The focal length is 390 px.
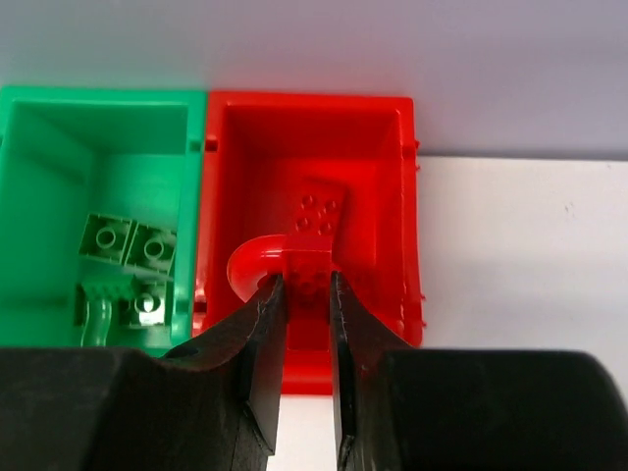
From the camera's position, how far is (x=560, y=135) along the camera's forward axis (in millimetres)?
275

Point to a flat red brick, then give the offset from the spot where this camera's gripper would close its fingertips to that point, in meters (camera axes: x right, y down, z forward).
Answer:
(319, 212), offset (0.003, -0.033, 0.123)

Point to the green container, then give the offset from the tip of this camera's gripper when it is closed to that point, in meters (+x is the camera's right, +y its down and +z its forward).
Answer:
(59, 108), offset (-0.150, -0.092, 0.076)

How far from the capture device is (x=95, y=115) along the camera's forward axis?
234mm

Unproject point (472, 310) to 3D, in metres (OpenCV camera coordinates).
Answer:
(0.110, 0.056, 0.281)

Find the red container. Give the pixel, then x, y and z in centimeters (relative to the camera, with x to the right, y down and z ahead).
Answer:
(408,196), at (4.8, -2.1, 21.6)

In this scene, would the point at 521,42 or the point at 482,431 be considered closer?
the point at 482,431

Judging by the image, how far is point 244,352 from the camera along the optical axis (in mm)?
75

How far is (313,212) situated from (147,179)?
0.13m

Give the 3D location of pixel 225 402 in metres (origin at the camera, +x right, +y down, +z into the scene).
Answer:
(-0.013, 0.022, 0.051)

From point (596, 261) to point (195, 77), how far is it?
307mm

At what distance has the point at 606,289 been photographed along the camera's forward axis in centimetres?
28.5

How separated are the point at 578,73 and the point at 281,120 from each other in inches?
6.55

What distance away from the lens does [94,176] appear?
0.29m

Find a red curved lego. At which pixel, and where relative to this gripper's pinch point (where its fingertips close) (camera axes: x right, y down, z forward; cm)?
[306,260], offset (0.0, -0.9, -1.6)

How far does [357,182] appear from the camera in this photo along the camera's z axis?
29.1 cm

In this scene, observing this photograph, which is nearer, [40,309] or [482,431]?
[482,431]

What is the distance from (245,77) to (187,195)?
0.239ft

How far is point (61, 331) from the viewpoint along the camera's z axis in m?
0.25

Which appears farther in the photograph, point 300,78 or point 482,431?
point 300,78

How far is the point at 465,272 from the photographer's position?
0.29 metres
